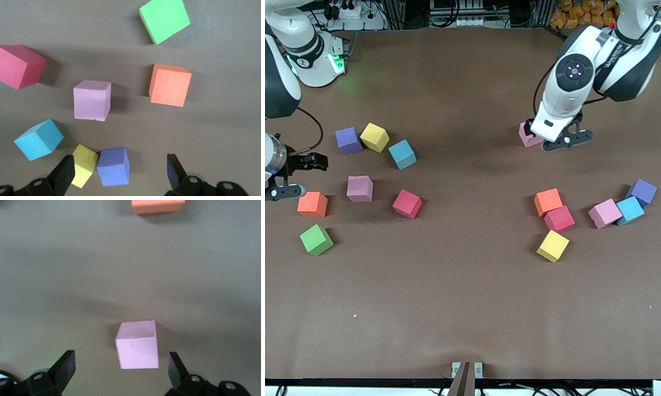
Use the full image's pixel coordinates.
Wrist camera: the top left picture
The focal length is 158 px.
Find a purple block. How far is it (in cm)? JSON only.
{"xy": [114, 165], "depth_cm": 34.4}
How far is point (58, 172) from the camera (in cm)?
11.6
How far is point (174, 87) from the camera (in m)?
0.27
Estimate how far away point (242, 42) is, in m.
0.29
